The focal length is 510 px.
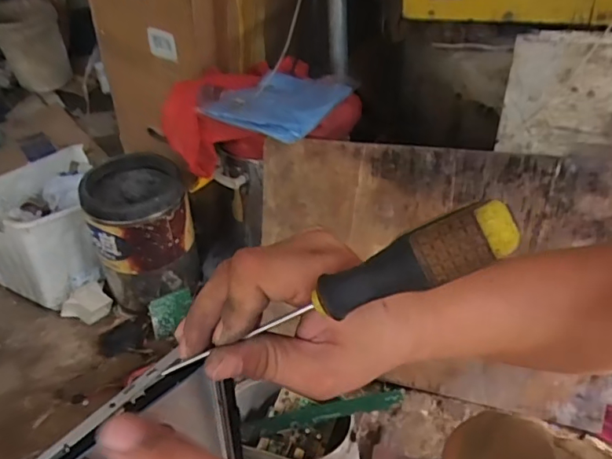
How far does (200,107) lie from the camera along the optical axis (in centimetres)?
109.0

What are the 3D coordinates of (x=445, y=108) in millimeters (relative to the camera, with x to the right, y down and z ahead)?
(328, -286, 1196)

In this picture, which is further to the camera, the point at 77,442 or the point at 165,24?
the point at 165,24

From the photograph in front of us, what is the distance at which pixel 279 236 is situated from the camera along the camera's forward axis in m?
1.133

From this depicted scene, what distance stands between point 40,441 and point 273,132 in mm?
794

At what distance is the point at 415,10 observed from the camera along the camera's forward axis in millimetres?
1257

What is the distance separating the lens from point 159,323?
4.149 ft

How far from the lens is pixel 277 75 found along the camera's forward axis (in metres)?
1.317

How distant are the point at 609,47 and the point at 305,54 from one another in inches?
27.28

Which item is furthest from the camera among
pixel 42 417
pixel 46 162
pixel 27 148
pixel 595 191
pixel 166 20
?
pixel 27 148

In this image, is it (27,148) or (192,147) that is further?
(27,148)

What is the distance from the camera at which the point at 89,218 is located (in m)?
1.157

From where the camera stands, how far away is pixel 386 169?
1.018 meters

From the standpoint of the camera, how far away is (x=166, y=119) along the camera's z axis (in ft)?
3.746

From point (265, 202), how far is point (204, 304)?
93.9 cm

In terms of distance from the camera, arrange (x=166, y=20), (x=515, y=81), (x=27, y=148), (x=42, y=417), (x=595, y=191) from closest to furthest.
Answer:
(x=595, y=191)
(x=515, y=81)
(x=42, y=417)
(x=166, y=20)
(x=27, y=148)

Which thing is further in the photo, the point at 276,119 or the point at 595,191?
the point at 276,119

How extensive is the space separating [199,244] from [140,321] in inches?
13.84

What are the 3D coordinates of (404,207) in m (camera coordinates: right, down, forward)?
(0.201, -0.045, 1.028)

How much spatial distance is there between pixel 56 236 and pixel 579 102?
119.9 centimetres

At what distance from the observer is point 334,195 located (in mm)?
1046

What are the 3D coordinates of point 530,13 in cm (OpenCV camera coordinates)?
(47.7, -45.8, 107.6)

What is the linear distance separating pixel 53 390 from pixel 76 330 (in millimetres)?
198
